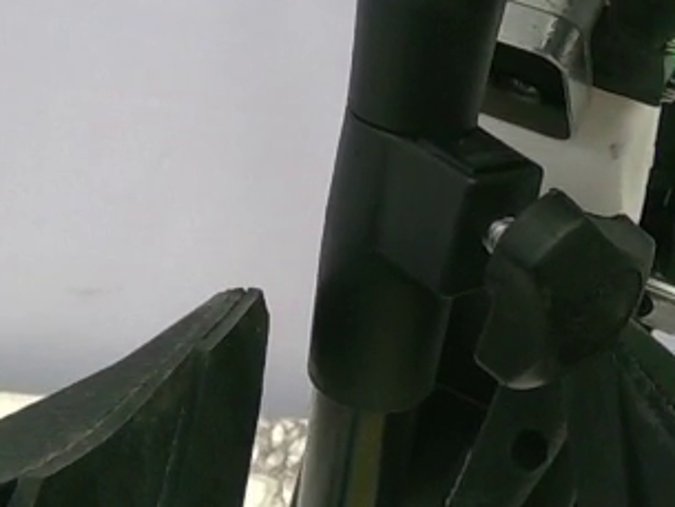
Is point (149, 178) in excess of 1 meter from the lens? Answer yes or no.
No.

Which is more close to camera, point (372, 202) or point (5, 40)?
point (372, 202)

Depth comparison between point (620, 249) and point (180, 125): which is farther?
point (180, 125)

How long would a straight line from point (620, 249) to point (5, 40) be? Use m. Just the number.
0.591

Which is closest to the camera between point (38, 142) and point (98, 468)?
point (98, 468)

